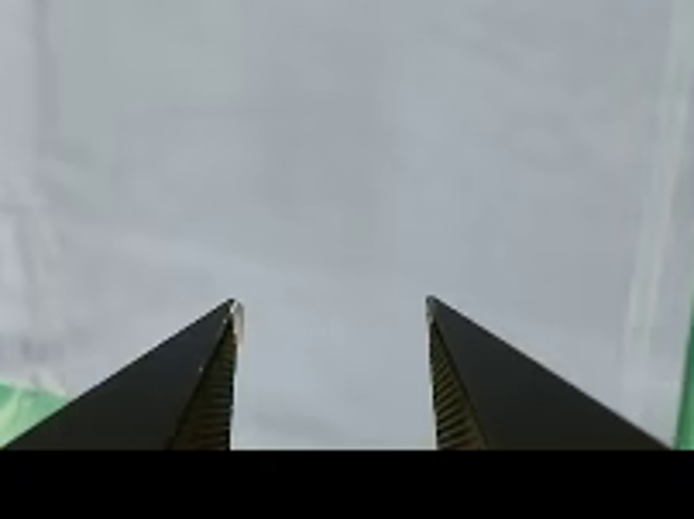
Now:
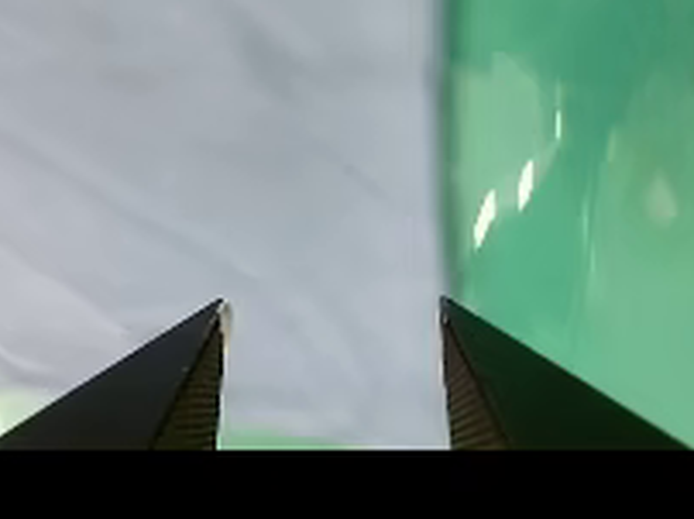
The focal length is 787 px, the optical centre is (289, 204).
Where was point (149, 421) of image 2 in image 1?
on the gripper
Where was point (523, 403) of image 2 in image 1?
on the gripper
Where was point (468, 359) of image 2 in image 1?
on the gripper
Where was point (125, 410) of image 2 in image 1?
on the gripper
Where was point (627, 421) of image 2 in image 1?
on the gripper
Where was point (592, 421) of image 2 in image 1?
on the gripper
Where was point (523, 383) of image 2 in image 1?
on the gripper
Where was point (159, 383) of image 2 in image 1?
on the gripper
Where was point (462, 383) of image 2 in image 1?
on the gripper
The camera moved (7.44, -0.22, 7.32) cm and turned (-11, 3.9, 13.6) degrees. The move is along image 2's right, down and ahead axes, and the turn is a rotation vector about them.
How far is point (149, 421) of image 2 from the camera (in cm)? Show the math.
Same point in image 1: it moves with the camera, so can't triangulate
Estimated depth ≈ 11.3 cm
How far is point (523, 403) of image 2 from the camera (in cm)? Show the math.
Same point in image 1: it moves with the camera, so can't triangulate
Estimated depth ≈ 12.0 cm
